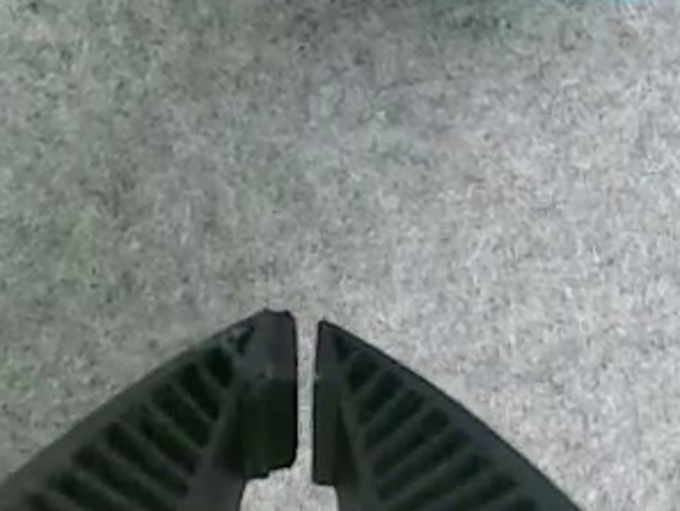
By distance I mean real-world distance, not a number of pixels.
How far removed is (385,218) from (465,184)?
2.3 cm

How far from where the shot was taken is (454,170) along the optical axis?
262mm

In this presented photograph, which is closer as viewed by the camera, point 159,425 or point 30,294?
point 159,425

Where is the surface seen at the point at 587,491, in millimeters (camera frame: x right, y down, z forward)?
(67, 64, 285)

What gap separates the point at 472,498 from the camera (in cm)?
10.1

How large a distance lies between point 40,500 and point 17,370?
0.501 ft

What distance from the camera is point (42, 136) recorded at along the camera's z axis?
0.24 m

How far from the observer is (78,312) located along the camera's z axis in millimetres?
244

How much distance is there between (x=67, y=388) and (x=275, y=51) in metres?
0.09

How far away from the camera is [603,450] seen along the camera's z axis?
28.4 centimetres

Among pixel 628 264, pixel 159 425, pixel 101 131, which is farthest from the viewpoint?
pixel 628 264

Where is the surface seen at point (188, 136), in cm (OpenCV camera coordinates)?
(-3.6, -2.8, 24.4)

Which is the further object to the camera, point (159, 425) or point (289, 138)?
point (289, 138)

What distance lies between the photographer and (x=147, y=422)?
0.371ft

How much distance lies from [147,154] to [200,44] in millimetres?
29

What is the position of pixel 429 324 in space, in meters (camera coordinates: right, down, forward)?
(0.023, 0.018, 0.266)

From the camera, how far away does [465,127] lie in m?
0.26

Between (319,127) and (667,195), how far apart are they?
0.324 feet

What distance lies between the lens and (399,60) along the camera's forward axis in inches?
10.01

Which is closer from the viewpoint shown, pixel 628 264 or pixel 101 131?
pixel 101 131

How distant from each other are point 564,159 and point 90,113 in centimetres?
12.1

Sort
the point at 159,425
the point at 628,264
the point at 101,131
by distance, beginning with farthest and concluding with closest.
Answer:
1. the point at 628,264
2. the point at 101,131
3. the point at 159,425

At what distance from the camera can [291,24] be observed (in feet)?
0.81
